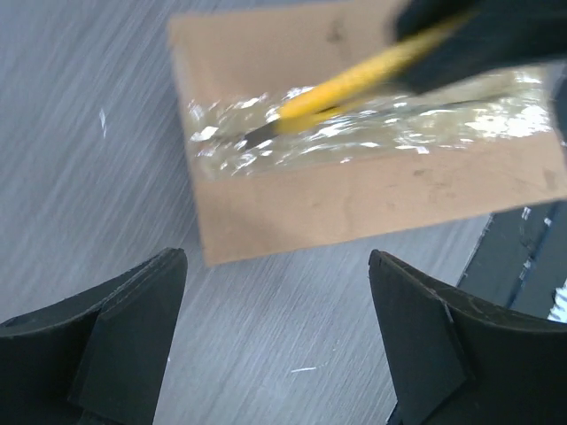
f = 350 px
Would the yellow knife seen at (339, 95) remain out ahead of the end effector after it moves 5 centimeters forward? (Y/N)
Answer:
N
is it lined up with the yellow knife seen at (339, 95) within 4 centimeters or not
(Y/N)
Answer:
N
Which way should the end effector shift to line up with the box seen at (231, 55), left or right?
Answer:
left
How far must you still advance to be level with the box seen at (231, 55) (centimetres)? Just the number.
Answer:
14.1
